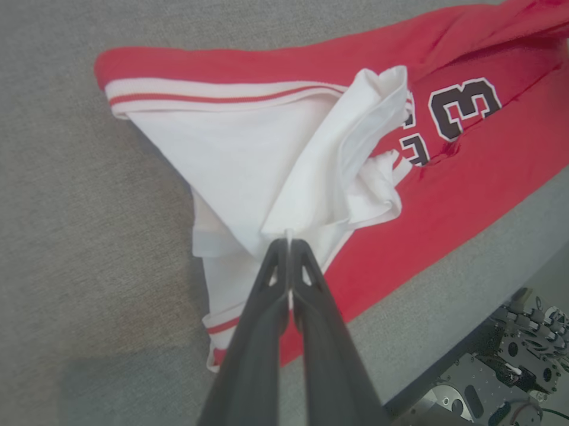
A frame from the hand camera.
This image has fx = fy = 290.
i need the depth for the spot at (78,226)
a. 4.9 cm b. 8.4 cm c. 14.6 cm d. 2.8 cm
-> c
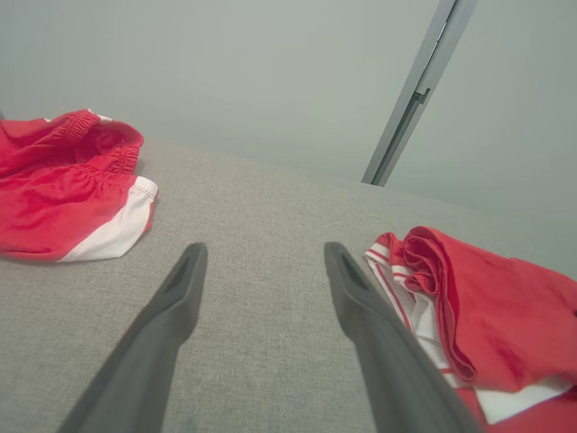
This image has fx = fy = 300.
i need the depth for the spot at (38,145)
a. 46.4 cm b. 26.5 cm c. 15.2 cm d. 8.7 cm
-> b
